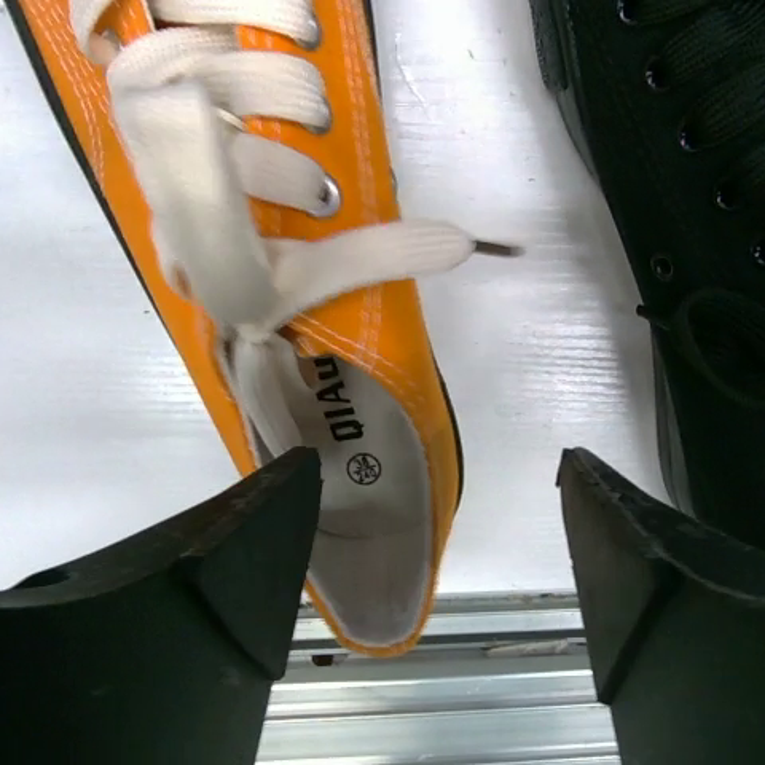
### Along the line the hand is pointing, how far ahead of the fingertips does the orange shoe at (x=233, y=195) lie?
0.02 m

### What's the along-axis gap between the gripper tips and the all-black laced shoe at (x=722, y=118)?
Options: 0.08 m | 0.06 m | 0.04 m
0.06 m

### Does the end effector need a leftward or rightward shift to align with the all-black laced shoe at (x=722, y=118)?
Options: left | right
right

